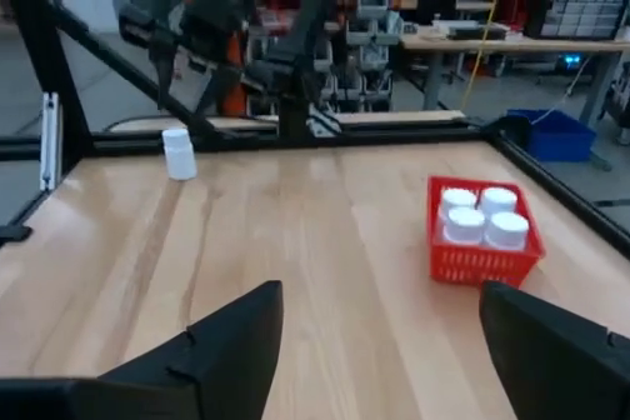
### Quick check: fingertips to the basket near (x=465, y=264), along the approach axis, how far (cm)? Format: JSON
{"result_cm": 27}

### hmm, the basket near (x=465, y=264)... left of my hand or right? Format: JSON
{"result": "right"}

